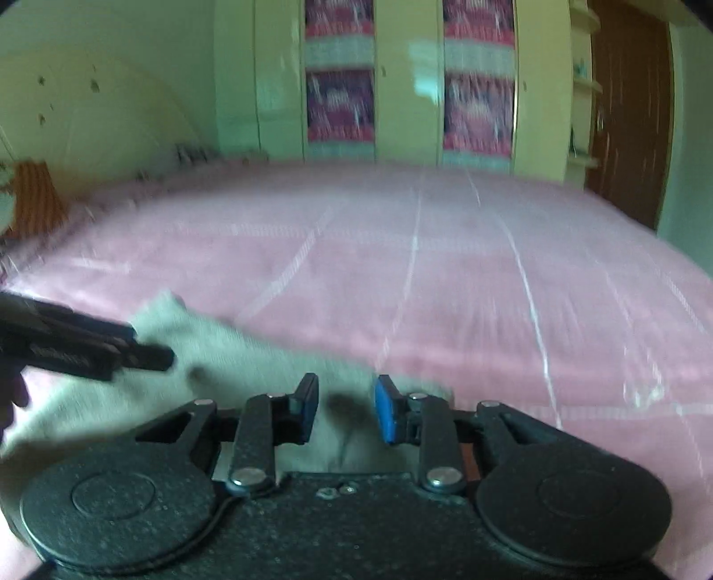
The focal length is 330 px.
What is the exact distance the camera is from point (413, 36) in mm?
1359

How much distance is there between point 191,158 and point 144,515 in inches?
56.91

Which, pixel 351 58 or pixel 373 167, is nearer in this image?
pixel 373 167

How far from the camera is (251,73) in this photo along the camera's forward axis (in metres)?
1.617

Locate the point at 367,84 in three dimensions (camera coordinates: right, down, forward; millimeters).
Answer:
(73, -1264, 1568)

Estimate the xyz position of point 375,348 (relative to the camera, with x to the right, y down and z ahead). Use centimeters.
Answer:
(1.7, 3.4, 27.6)

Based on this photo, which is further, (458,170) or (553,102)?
(553,102)

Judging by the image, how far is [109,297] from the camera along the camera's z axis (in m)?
0.347

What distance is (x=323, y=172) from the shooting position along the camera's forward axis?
35.89 inches

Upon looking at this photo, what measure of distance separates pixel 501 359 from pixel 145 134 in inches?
66.78

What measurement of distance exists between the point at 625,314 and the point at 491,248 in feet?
0.721

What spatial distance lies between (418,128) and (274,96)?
898 mm

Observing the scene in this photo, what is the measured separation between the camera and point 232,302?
33.8 cm

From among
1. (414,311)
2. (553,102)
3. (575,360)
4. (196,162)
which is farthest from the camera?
(553,102)

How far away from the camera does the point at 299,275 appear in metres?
0.387

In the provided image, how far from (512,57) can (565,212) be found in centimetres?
140.7

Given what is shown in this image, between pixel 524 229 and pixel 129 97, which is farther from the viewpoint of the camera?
pixel 129 97

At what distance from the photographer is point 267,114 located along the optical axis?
1757 mm

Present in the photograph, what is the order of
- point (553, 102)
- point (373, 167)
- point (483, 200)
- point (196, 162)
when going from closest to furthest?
point (483, 200) → point (373, 167) → point (196, 162) → point (553, 102)

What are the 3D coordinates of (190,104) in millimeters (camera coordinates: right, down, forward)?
(-956, -1178, 1476)

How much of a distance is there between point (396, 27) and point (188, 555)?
208.5 cm

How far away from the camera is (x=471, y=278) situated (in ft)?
1.240

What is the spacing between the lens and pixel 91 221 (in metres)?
0.650
